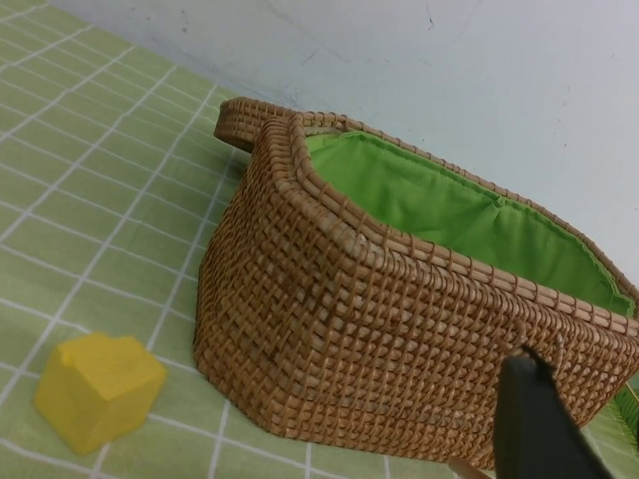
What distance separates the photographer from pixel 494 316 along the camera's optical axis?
294 mm

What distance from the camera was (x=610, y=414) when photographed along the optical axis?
501mm

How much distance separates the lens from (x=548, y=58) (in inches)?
26.66

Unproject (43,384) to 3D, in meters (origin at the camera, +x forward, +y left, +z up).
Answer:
(0.256, 0.113, -0.060)

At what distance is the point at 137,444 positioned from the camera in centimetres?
27.2

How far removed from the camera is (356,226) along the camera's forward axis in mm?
273

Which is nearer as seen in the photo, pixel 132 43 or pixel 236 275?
pixel 236 275

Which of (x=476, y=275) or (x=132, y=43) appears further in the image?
(x=132, y=43)

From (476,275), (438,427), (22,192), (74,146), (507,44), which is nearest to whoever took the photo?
(476,275)

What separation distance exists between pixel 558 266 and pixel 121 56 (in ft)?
1.541

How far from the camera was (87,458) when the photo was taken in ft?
0.838

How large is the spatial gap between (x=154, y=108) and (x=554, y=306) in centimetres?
40.6

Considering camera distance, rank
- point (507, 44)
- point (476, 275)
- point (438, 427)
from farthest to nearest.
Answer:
point (507, 44), point (438, 427), point (476, 275)

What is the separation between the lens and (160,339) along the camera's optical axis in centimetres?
33.3

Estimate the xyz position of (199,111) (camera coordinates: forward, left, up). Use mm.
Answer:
(610, 119, 127)

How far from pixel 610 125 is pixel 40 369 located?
0.676 metres

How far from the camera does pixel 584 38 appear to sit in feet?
2.183

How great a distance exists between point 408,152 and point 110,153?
22.3 cm

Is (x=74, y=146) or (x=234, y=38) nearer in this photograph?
(x=74, y=146)

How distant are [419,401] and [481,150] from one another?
0.486m

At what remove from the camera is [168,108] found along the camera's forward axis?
580 millimetres

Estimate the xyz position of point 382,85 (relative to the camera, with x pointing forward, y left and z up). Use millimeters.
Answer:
(701, -74, 180)

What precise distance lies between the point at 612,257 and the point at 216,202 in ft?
1.935
